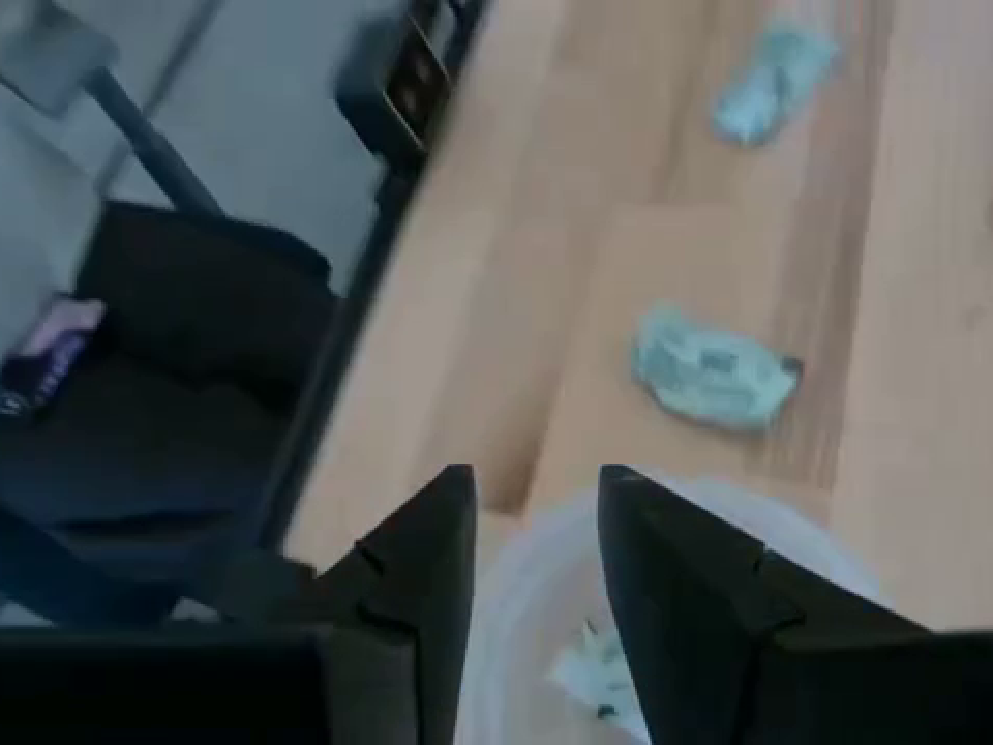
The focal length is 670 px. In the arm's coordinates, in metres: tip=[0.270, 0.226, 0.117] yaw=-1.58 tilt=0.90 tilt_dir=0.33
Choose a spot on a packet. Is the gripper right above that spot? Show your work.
Packet: at (600, 673)
Spot straight below the gripper: (653, 596)
Offset right in the picture ≈ -0.019 m
Offset up in the picture ≈ -0.021 m
Picture right, in the arm's axes = (cos(yaw), sin(yaw)) = (cos(-1.58), sin(-1.58)) = (-0.009, -1.000)
Picture up, in the arm's axes = (-sin(yaw), cos(yaw)) = (1.000, -0.009)
Move = offset right × picture right + offset up × picture up = -0.019 × (-0.009, -1.000) + (-0.021) × (1.000, -0.009) = (-0.021, 0.019) m
Goal = tip + move = (0.270, 0.226) + (-0.021, 0.019) = (0.249, 0.245) m
Distance to move = √((-0.021)² + 0.019²) = 0.028 m
Lined up (within 0.02 m)? 0.028 ≥ 0.02, so no
